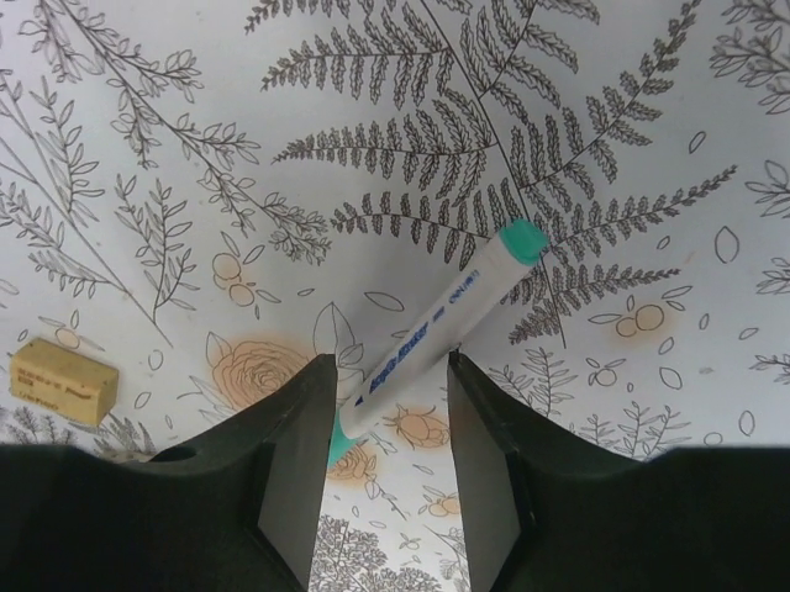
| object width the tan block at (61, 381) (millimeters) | 23 |
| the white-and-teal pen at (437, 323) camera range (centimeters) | 14.3 |
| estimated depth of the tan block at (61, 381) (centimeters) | 17.0 |
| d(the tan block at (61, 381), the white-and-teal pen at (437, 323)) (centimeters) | 13.5 |
